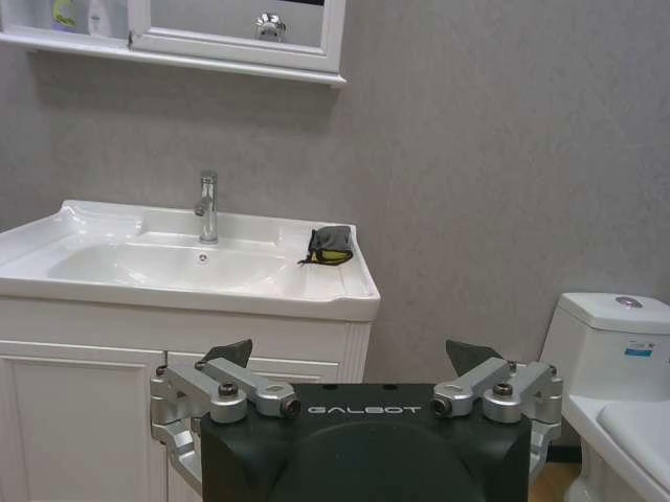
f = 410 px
1. What's the distance from my viewpoint to point [442, 152] in millimetres? Number only.
1129
2. Compute the depth of point [259, 101] in camera coordinates. Measure in millimetres. Number only.
1064
3. Give me the depth of point [288, 172]. Measure in millimetres. Number only.
1123
4. Give me the depth of point [613, 323]. Measure in millimetres. Number only.
1114
5. I'm wondering how far point [288, 172] is from point [259, 101]. Measure in millimetres. Number only.
196
6. How far do you reckon point [296, 104] is from point [442, 152] in millimetres? Number only.
420
7. I want to know how far point [509, 84] is from point [565, 85]. Measure in millimetres. Number only.
158
